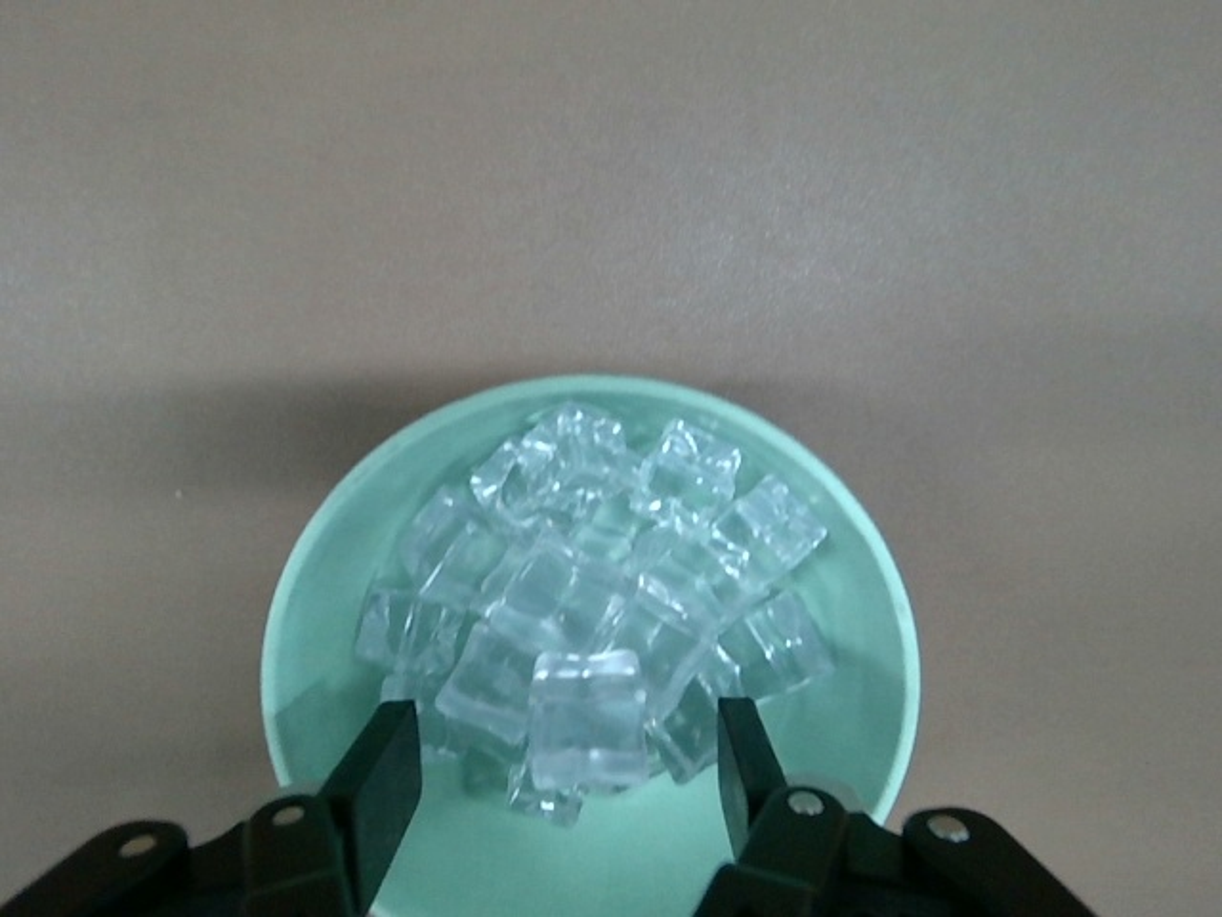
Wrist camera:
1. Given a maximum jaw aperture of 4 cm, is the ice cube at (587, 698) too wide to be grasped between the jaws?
no
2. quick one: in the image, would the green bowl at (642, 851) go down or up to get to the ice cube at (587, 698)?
up
